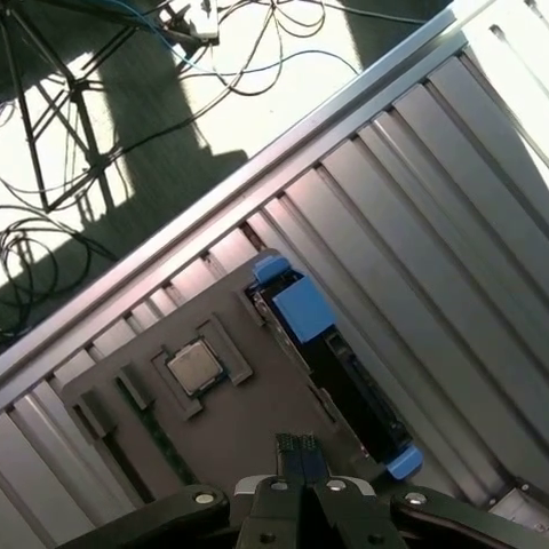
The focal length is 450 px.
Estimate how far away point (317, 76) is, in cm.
124.5
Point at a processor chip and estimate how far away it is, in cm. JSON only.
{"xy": [193, 366], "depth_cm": 34.7}
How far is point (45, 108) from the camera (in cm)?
121.8
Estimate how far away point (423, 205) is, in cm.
38.0
